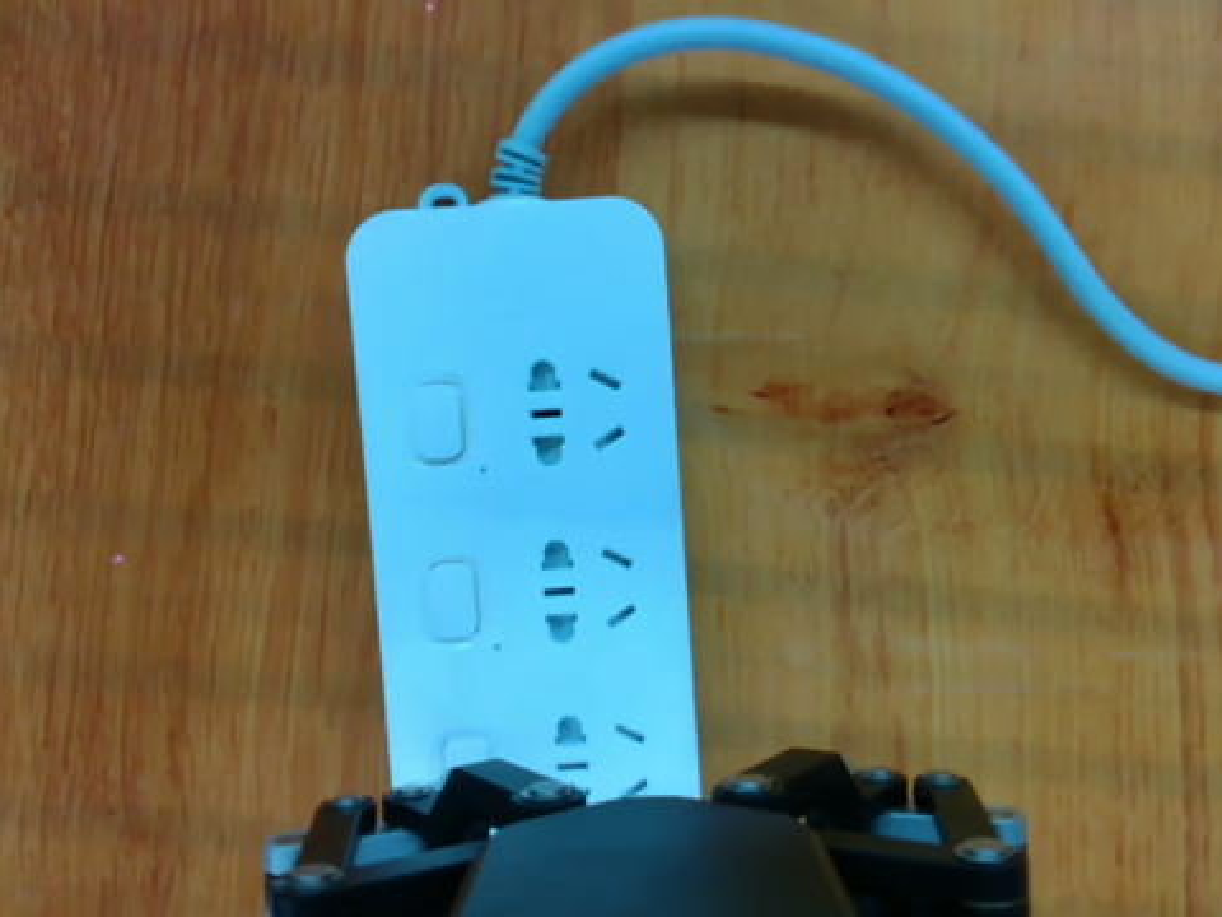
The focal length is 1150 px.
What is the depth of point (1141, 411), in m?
0.298
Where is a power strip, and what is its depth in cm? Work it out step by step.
Location: (507, 289)
Edge pixels: (369, 505), (679, 484)
Apparent size = sqrt((679 - 369)^2 + (505 - 484)^2) = 311 px
Actual size: about 7.3 cm
Distance = focal length * actual size / apparent size = 1150 * 7.3 / 311 = 27.0 cm
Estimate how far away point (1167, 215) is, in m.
0.294
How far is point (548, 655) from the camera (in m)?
0.273
